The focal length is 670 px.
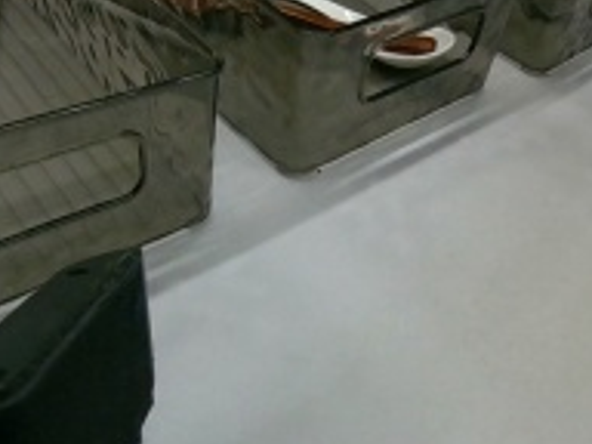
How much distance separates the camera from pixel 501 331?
0.871 feet

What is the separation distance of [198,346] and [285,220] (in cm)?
7.4

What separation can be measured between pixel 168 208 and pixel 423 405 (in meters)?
0.12

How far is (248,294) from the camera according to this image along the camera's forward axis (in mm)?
265

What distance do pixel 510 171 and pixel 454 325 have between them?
10.9 cm

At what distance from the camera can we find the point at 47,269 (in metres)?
0.25

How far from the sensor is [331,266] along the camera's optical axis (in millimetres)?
279

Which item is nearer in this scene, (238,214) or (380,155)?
(238,214)

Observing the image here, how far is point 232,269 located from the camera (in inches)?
10.74

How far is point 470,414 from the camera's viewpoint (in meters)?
0.24

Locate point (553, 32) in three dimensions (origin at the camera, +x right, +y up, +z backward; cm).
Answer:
(15.1, 11.1, -38.3)

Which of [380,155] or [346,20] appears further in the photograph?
[346,20]

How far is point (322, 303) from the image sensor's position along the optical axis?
26.6cm

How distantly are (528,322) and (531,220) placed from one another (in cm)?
6.2

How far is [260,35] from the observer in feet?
0.93

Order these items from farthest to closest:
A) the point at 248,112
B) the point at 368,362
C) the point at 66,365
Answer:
the point at 248,112, the point at 368,362, the point at 66,365

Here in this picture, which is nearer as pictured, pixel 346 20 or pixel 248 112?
pixel 248 112

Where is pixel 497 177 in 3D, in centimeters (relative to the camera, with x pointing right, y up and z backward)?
(10.3, 2.3, -33.3)

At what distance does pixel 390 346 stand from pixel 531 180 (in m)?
0.14

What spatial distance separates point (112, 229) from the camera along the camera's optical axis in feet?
0.84

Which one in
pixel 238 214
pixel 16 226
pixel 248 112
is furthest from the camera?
pixel 248 112

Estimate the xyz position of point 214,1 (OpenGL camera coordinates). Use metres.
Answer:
(-0.035, 0.097, -0.299)

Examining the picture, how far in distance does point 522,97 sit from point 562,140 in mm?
41
